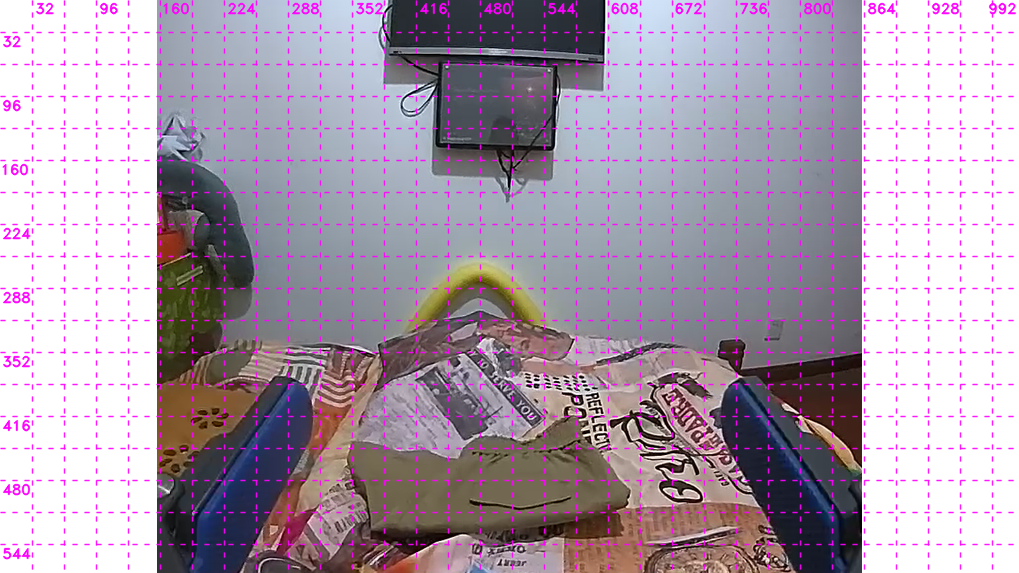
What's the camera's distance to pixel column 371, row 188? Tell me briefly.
1.66 metres or so.
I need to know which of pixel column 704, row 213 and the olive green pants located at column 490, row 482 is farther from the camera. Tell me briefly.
Pixel column 704, row 213 is further away.
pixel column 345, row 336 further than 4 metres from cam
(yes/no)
no
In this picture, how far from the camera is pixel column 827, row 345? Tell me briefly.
Close to 2.05 metres.
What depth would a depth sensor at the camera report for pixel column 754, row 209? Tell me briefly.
The depth is 1.81 metres.
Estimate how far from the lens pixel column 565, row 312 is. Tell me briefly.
That's 1.85 metres.
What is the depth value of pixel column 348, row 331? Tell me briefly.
1.78 metres.
